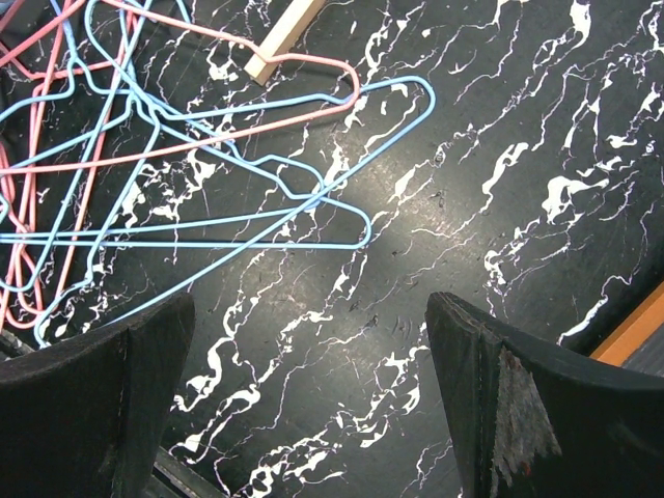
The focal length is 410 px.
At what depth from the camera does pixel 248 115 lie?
347mm

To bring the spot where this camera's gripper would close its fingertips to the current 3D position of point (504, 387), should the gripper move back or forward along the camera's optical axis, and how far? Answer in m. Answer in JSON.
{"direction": "back", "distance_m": 0.061}

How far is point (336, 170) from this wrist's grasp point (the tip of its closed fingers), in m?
0.218

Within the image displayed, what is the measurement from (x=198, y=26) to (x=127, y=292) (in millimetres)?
241

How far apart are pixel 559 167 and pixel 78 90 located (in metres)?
0.417

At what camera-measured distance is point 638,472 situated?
5.6 centimetres

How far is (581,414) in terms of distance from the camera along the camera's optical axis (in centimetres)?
6.3

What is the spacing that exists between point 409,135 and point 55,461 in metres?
0.323

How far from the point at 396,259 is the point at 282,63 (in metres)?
0.192

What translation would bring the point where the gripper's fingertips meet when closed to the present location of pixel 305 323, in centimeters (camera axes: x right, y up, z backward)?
(-1.6, -4.7, -21.9)

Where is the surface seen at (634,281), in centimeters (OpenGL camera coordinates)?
(25.9, -2.5, -34.7)

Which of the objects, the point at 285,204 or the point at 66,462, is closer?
the point at 66,462

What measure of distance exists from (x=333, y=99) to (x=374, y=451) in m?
0.319

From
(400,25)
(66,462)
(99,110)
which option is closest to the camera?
(66,462)

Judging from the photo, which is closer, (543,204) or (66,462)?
(66,462)

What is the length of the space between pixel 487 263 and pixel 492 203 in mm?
51

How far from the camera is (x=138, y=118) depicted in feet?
1.157

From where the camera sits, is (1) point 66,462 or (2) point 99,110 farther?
(2) point 99,110

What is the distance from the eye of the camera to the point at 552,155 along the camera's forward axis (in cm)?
33.7

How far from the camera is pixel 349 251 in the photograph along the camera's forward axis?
0.357 metres

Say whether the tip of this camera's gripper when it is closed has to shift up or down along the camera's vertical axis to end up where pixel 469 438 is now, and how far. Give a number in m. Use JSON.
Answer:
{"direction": "down", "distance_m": 0.033}

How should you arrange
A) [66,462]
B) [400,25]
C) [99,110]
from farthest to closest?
[99,110]
[400,25]
[66,462]

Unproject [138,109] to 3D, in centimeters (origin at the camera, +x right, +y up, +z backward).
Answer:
(-16.2, 11.9, -33.7)

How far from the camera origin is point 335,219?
0.354m

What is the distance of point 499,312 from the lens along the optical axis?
0.357 metres

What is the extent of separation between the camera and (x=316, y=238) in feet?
1.173

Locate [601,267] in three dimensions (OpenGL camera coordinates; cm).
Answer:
(23.0, -1.2, -34.7)
